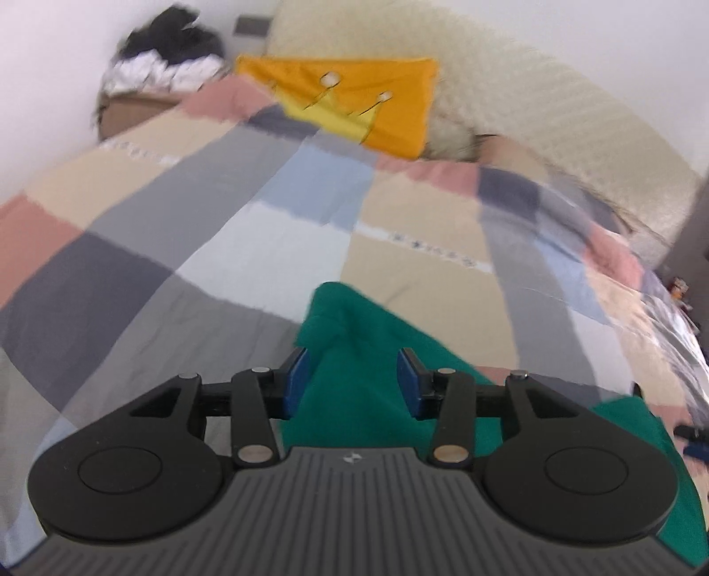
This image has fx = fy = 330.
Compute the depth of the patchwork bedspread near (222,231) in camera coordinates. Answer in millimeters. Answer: 392
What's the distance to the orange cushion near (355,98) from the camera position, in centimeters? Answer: 82.9
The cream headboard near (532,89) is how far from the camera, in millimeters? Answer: 839
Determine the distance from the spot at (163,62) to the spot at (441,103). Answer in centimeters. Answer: 93.8
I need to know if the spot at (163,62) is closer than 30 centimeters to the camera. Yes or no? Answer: no
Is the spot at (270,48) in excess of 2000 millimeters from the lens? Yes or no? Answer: no
